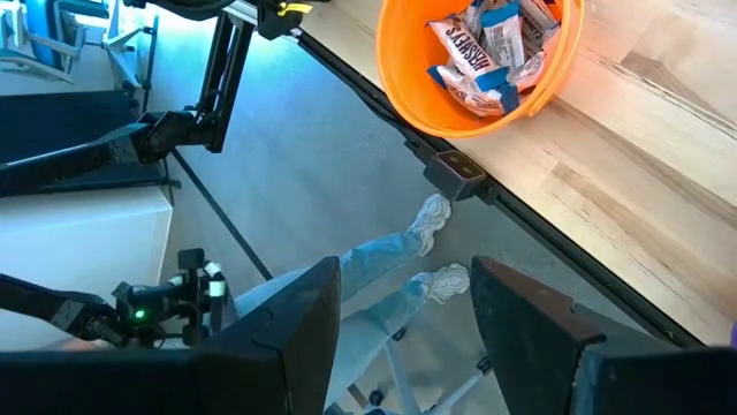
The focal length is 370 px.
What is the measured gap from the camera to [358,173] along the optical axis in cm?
164.8

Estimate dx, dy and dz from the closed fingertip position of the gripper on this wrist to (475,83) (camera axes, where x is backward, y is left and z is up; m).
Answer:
(-0.203, -0.072, 0.122)

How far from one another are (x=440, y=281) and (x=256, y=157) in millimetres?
1295

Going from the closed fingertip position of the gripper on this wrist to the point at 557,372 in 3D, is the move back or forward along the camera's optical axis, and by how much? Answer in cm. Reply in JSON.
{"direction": "back", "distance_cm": 4.5}

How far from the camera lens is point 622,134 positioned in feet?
1.016

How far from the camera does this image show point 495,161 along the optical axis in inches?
15.02

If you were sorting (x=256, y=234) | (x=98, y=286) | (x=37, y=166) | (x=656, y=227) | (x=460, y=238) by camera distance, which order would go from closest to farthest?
(x=656, y=227)
(x=37, y=166)
(x=460, y=238)
(x=256, y=234)
(x=98, y=286)

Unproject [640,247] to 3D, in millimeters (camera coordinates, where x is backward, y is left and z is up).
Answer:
(-313, -223, -33)

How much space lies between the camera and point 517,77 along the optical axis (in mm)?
288

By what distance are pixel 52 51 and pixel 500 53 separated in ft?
10.724

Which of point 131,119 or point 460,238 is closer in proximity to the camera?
point 460,238

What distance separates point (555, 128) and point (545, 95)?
10.6 centimetres

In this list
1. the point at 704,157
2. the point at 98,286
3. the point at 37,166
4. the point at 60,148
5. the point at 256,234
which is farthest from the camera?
the point at 98,286

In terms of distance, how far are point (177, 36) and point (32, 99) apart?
116.1 cm

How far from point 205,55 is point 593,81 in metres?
2.483

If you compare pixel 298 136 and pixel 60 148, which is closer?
pixel 298 136

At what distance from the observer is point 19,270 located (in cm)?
243.1

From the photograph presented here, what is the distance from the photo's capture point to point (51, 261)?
2.540 metres

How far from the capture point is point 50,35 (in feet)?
8.080

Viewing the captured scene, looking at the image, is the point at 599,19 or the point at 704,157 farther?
the point at 599,19

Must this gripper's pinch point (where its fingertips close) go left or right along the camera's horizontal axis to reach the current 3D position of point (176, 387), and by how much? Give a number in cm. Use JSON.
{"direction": "left", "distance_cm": 3.0}

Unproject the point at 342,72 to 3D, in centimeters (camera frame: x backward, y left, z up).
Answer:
(-49.2, 4.4, 17.9)

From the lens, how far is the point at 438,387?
1571 mm

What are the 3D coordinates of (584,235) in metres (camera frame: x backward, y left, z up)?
(-0.339, -0.190, -0.025)

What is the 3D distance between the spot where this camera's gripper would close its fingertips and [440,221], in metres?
1.308

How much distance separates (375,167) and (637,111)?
4.267ft

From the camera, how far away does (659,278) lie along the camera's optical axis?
12.14 inches
